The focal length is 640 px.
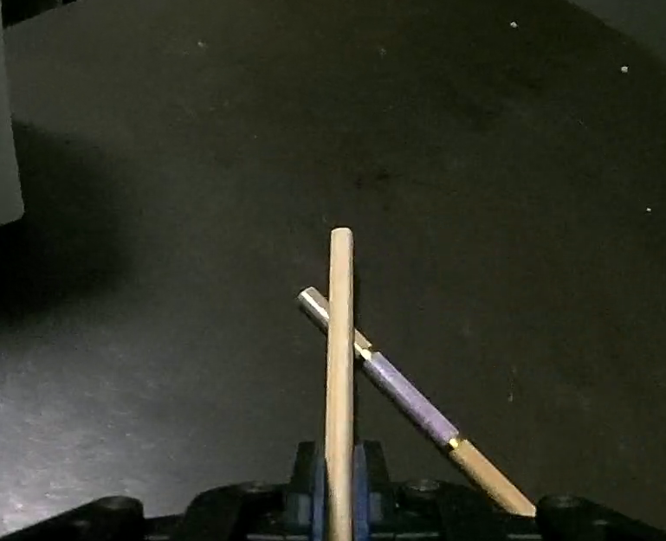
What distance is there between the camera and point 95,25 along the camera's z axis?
1.014ft

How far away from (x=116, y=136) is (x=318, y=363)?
0.131 m

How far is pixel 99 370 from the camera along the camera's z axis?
0.183 metres

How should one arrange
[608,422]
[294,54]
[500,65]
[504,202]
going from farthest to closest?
[500,65], [294,54], [504,202], [608,422]

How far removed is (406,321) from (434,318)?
11mm

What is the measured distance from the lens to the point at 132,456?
0.168 meters

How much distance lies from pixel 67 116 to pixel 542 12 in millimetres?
357

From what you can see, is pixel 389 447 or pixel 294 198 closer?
pixel 389 447

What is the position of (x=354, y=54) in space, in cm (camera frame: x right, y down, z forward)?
(1.2, -11.7, 33.3)

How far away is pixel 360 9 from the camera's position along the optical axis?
0.374 metres

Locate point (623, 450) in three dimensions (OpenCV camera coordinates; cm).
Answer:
(10.2, 6.2, 20.2)

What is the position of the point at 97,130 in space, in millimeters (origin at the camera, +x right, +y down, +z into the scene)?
(-99, -60, 253)

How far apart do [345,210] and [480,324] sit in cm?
6.8

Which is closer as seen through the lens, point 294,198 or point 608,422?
point 608,422

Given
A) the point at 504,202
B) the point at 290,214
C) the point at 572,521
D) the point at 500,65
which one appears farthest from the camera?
the point at 500,65

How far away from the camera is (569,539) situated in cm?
7.7

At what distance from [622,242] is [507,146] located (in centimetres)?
7.3

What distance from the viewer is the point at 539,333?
0.754ft

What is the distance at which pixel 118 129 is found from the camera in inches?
10.08

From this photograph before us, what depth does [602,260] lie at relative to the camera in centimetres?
26.6

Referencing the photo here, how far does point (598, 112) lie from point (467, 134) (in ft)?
0.368

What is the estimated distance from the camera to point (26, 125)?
0.247 metres

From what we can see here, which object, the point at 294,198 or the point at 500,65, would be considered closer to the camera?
the point at 294,198
